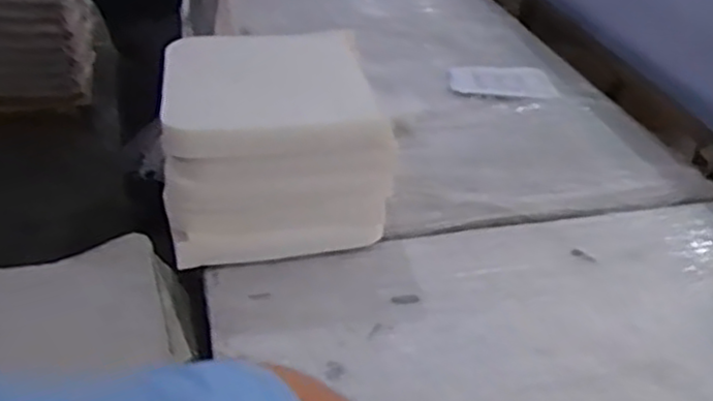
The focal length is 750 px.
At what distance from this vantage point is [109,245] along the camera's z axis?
5.244ft

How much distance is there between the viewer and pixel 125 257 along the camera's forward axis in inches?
61.59

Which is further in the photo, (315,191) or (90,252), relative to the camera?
(90,252)

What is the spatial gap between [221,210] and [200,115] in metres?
0.407

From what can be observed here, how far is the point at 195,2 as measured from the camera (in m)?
2.301

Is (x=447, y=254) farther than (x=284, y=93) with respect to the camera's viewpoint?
No

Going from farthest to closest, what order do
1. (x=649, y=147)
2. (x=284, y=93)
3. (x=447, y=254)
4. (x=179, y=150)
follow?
(x=649, y=147)
(x=284, y=93)
(x=447, y=254)
(x=179, y=150)

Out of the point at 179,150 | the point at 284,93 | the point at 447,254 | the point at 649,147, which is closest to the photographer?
the point at 179,150

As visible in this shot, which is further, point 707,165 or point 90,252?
point 707,165

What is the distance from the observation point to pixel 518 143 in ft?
6.412

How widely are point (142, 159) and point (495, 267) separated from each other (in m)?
1.073

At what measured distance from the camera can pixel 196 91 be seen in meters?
1.723

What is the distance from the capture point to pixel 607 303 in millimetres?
1389

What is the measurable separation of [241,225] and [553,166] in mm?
824

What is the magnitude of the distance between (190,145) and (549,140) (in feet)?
3.340

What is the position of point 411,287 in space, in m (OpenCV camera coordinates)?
(0.104, 0.165, 1.415)

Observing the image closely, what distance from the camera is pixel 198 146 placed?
53.12 inches

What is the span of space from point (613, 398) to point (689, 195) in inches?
27.64

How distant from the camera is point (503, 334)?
131.5 cm

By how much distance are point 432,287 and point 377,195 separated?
20.4cm

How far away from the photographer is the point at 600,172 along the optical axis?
1805mm

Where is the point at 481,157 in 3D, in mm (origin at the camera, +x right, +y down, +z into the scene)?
(312, -107, 1875)

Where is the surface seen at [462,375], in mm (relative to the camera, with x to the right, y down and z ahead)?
(175, 289, 1235)
